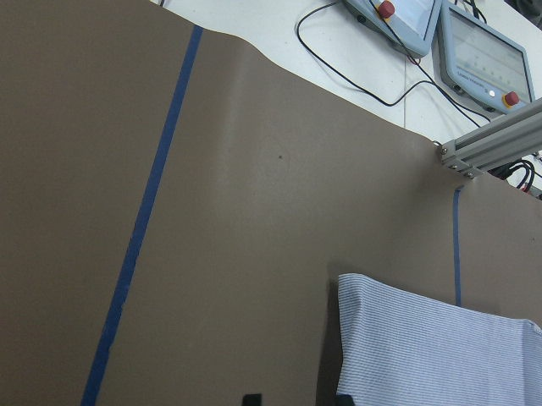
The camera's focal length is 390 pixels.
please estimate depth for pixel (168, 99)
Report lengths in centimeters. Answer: I'd say 38.4 centimeters.
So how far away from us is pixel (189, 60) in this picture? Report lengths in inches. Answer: Around 16.1 inches.
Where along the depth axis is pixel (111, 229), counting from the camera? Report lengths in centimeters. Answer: Roughly 32.4 centimeters from the viewpoint.
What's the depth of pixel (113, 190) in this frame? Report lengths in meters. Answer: I'd estimate 0.334 meters.
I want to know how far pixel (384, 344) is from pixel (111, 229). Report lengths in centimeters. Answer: 29.8 centimeters
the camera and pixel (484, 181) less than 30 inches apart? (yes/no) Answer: yes
